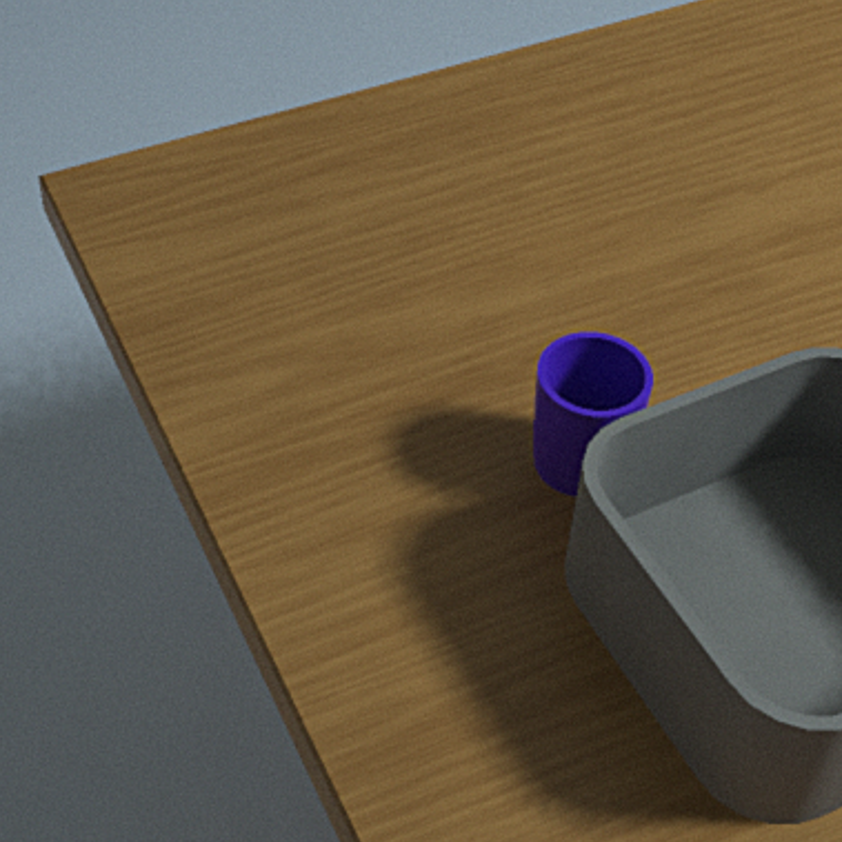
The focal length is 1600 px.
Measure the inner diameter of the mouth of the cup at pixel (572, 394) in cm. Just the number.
5
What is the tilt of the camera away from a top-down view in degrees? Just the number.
41
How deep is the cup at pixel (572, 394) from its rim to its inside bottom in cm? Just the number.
6
